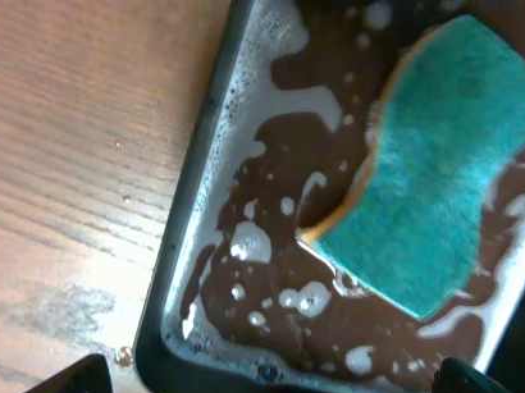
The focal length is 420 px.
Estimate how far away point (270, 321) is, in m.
0.208
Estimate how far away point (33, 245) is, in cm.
19.7
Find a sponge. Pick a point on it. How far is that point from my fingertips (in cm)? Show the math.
Where the fingertips would meet: pixel (269, 378), depth ~ 9.5 cm
Sponge: pixel (437, 161), depth ~ 17.8 cm
Forward = object depth - fingertip depth = 17.8 - 9.5 = 8.3 cm
Right of the fingertips ~ 7.1 cm
Down from the fingertips ~ -6.3 cm
Straight-line distance = sqrt(forward**2 + right**2 + down**2) = sqrt(8.3**2 + 7.1**2 + (-6.3)**2) = 12.6 cm
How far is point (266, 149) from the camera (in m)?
0.192
